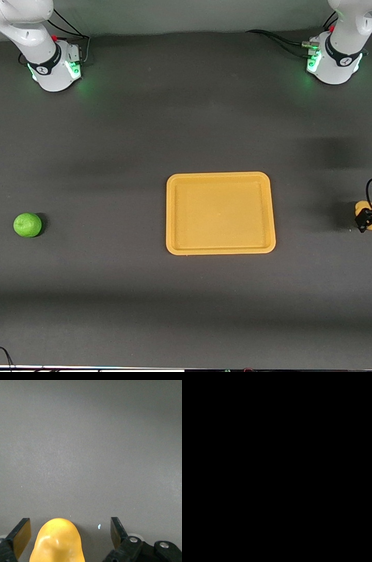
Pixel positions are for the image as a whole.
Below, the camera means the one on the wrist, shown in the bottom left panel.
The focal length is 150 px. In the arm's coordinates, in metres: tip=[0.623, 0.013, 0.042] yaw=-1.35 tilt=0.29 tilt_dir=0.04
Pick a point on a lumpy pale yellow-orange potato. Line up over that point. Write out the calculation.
Lumpy pale yellow-orange potato: pixel (57, 541)
Where the gripper would land: (71, 525)
Error right in the image ≈ -0.014 m
Error up in the image ≈ -0.014 m
Image right, in the arm's axes = (cos(yaw), sin(yaw)) = (cos(-1.35), sin(-1.35)) = (0.219, -0.976)
Image up, in the arm's axes = (-sin(yaw), cos(yaw)) = (0.976, 0.219)
Move = error right × image right + error up × image up = -0.014 × (0.219, -0.976) + (-0.014) × (0.976, 0.219) = (-0.017, 0.011) m
Target = tip + move = (0.623, 0.013) + (-0.017, 0.011) = (0.606, 0.024) m
Distance to move = √((-0.017)² + 0.011²) = 0.02025 m
Lined up before the move (within 0.02 m)? 0.02025 ≥ 0.02, so no
